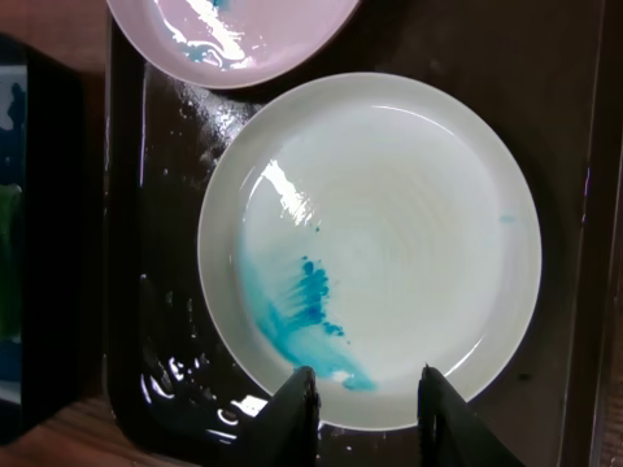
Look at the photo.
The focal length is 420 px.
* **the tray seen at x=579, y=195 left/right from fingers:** Right: 0.10 m
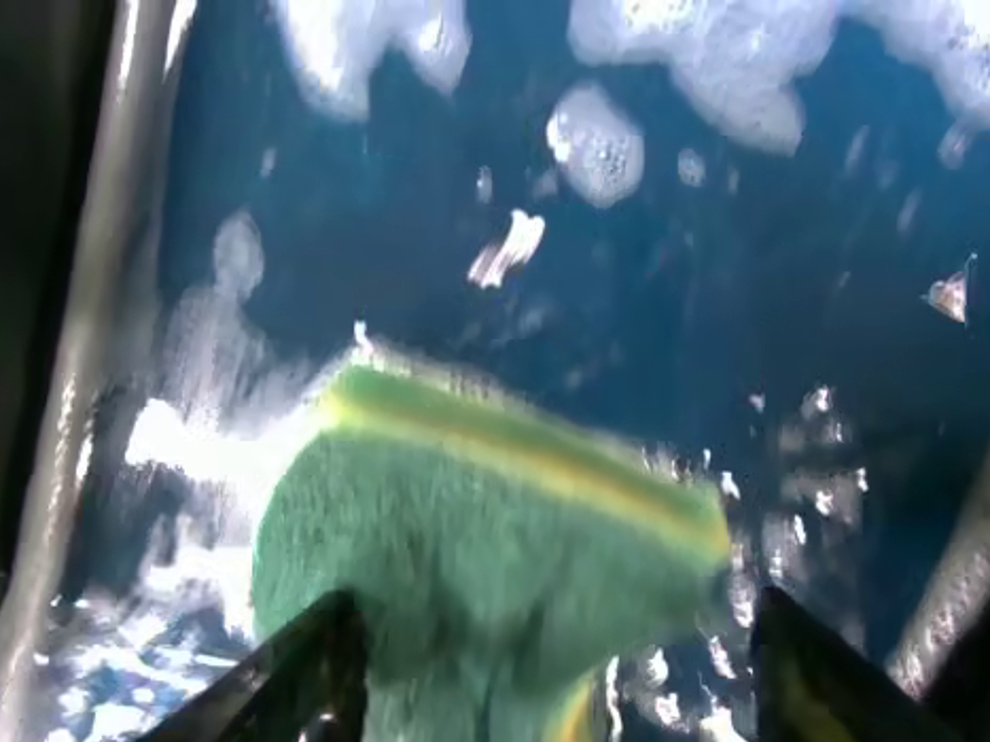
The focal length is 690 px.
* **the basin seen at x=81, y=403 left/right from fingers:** Left: 0.08 m
